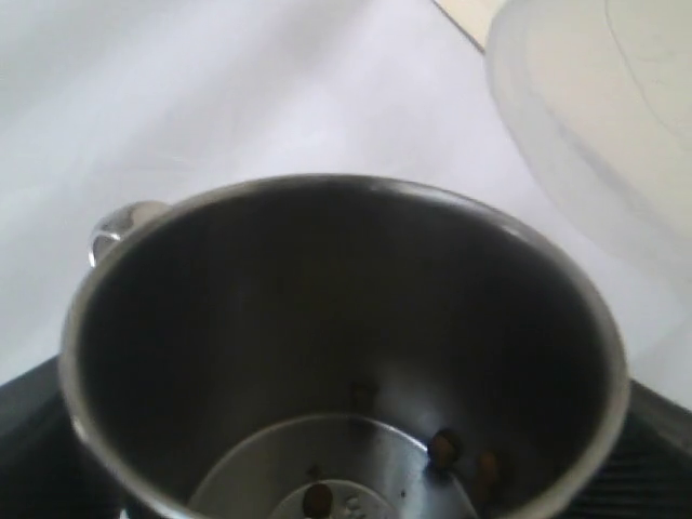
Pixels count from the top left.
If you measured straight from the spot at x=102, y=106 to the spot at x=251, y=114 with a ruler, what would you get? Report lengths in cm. 11.3cm
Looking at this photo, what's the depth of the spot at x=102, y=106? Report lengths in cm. 40.8cm
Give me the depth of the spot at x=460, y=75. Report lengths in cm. 41.9cm
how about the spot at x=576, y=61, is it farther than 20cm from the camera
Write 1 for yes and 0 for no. 1
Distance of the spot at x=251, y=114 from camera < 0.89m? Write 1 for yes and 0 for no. 1
